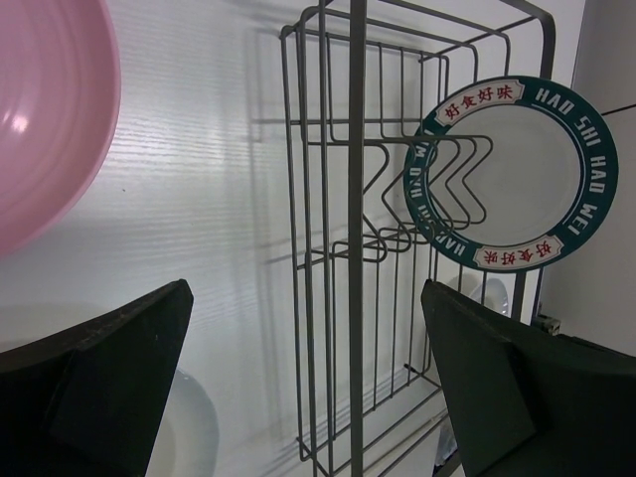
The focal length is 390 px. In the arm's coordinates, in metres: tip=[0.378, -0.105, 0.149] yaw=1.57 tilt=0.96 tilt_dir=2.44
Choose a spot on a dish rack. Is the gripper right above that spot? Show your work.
Dish rack: at (357, 199)
Going straight down, the gripper lands at: (164, 237)
Gap right in the picture ~ 0.065 m
Gap up in the picture ~ 0.027 m
Picture right, in the arm's axes = (cos(yaw), sin(yaw)) = (cos(1.57), sin(1.57)) = (0.001, 1.000)
Picture up, in the arm's axes = (-sin(yaw), cos(yaw)) = (-1.000, 0.001)
Move = gap right * picture right + gap up * picture up = 0.065 * (0.001, 1.000) + 0.027 * (-1.000, 0.001) = (-0.027, 0.065) m
Goal = tip + move = (0.378, -0.105) + (-0.027, 0.065) = (0.351, -0.040) m
Length of the move = sqrt((-0.027)**2 + 0.065**2) = 0.070 m
Lined up (within 0.02 m)? 0.070 >= 0.02, so no
